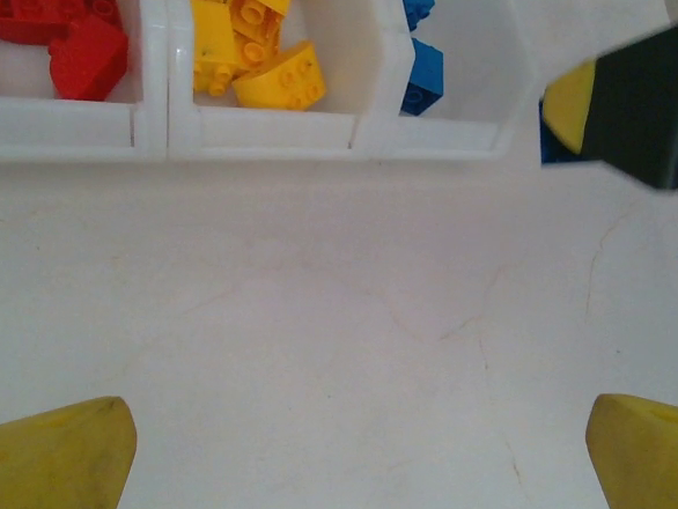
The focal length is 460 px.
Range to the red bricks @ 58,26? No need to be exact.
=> The depth is 0.23 metres.
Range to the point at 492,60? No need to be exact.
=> The depth is 0.33 metres.
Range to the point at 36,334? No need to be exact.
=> The depth is 0.22 metres.
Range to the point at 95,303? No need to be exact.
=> The depth is 0.23 metres.
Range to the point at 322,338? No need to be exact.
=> The depth is 0.28 metres.
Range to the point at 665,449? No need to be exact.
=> The depth is 0.07 metres.
